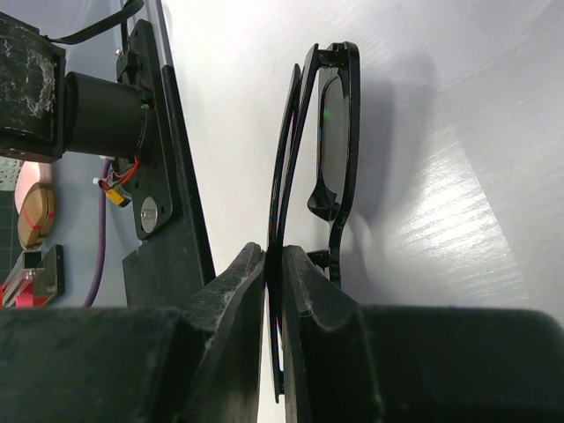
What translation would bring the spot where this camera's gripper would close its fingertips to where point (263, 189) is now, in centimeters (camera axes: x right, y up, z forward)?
(-0.7, 3.0, 5.1)

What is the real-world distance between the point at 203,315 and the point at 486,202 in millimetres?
102

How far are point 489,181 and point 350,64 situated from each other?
0.062m

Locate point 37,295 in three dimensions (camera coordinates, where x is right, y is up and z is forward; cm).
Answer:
(-40.5, -14.5, 57.2)

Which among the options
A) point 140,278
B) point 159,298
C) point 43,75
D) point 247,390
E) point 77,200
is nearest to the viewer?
point 247,390

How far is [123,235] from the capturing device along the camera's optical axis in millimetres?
345

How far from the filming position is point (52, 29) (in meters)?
0.567

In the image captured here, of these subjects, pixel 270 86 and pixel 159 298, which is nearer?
pixel 270 86

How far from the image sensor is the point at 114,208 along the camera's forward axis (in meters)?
0.367

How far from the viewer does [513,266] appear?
11.2 centimetres

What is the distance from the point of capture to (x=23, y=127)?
21.8 cm

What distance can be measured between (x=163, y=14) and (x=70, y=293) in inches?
15.03

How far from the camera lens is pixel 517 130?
113 mm

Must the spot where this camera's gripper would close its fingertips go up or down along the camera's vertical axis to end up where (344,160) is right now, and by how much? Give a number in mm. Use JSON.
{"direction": "up", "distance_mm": 36}

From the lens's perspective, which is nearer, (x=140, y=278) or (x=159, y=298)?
(x=159, y=298)

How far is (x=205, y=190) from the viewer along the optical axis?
0.243 metres

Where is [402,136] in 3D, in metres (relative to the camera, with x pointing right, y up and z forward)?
(0.050, 0.030, 0.142)

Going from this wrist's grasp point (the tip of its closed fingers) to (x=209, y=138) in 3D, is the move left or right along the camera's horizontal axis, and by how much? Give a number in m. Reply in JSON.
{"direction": "left", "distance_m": 0.047}

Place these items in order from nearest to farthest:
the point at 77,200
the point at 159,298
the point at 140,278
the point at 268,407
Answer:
the point at 268,407, the point at 159,298, the point at 140,278, the point at 77,200

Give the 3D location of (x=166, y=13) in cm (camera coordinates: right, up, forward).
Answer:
(-9.8, 16.9, 29.7)

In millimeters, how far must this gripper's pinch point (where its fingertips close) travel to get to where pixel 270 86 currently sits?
103

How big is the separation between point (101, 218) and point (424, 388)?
0.401 m

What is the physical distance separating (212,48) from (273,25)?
63mm

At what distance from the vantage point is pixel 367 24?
0.510 feet

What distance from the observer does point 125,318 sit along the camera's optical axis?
0.106 ft

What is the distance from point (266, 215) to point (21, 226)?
1.784 ft

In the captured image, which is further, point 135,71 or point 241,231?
point 135,71
